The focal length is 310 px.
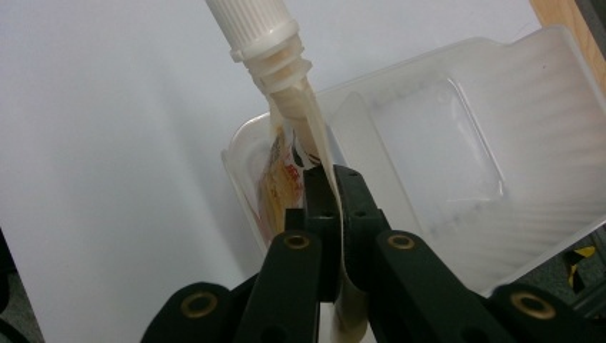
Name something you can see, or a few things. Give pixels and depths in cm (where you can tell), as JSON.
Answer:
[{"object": "pouch", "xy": [303, 119]}, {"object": "tray", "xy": [456, 135], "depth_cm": 27.7}]

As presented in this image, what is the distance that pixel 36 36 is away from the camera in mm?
224

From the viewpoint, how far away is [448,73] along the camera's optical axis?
282 mm

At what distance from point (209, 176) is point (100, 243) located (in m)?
0.09

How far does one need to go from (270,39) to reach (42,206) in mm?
221

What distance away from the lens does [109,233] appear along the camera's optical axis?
0.21 meters

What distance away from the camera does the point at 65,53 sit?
226mm

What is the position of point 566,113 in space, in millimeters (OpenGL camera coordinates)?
(187, 41, -219)

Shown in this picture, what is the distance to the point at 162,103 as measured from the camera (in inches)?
9.22

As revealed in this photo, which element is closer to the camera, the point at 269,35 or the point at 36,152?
the point at 269,35

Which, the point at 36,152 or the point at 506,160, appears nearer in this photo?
the point at 36,152

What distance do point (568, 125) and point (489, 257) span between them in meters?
0.11

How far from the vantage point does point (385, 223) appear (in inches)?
3.18

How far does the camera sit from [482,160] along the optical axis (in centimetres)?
27.8

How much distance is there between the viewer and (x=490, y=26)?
0.30 metres

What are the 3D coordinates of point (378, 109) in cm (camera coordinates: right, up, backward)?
(6.5, 5.3, -26.7)

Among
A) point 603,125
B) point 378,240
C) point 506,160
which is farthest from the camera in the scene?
point 506,160

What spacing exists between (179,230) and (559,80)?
0.945 ft
